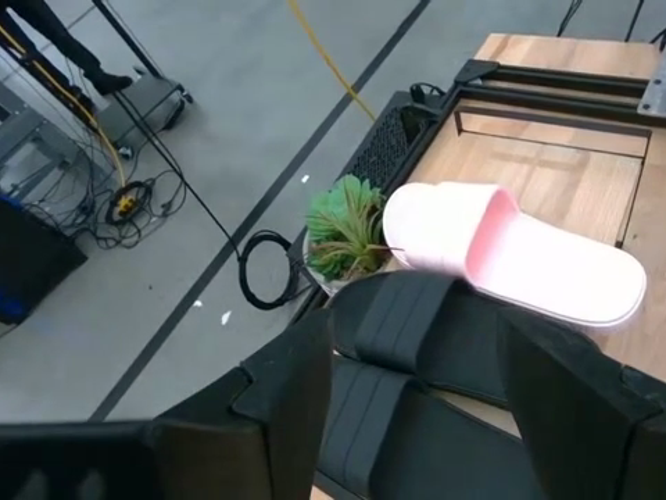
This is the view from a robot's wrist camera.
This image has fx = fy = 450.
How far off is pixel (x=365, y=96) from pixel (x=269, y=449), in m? Straight line: 2.385 metres.
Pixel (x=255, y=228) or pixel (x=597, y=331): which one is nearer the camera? The closer one is pixel (x=597, y=331).
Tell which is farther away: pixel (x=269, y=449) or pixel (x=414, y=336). Looks like pixel (x=414, y=336).
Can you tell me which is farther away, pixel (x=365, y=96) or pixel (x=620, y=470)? It would be pixel (x=365, y=96).
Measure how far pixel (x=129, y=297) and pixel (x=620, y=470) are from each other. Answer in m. It comes to 2.308 metres.
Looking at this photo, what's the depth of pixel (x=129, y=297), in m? Looks like 2.147 metres.
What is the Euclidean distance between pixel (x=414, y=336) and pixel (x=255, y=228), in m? 1.789 metres
